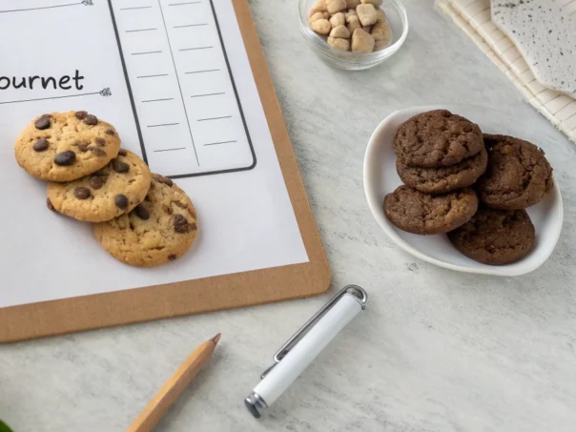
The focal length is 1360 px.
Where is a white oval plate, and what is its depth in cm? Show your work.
Location: (439, 241)
Edge pixels: (366, 148), (548, 256)
Apparent size = √((548 - 366)² + (256 - 148)²) = 212 px
Physical size ≈ 13.1 cm
Distance from the camera = focal length × physical size / apparent size = 1360 × 13.1 / 212 = 84.0 cm
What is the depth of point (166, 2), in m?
0.897
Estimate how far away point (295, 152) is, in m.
0.867
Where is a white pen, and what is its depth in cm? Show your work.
Location: (306, 346)
Edge pixels: (247, 408), (360, 287)
Apparent size = √((360 - 247)² + (408 - 287)²) = 166 px
Physical size ≈ 9.6 cm
Distance from the camera = focal length × physical size / apparent size = 1360 × 9.6 / 166 = 78.7 cm
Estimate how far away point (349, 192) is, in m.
0.857
